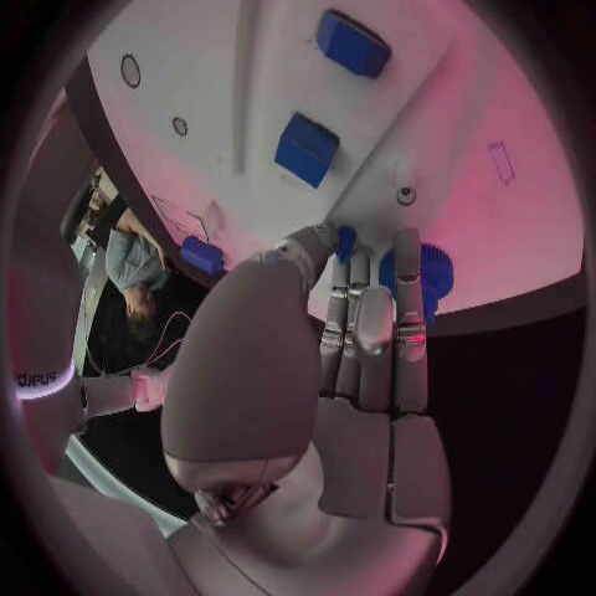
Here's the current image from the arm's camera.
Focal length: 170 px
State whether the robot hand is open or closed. The hand is partly closed, with its thumb and a finger brought together around a small blue item while the other fingers are extended.
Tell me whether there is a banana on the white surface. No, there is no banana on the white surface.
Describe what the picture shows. A fisheye view shows a grey robotic hand reaching over a white surface with several blue objects on it, under pinkish light, with a person in a grey shirt in the background.
I want to know how far the spot at x=211, y=215 is from the camera. Measure in millimetres. Just the number. 143
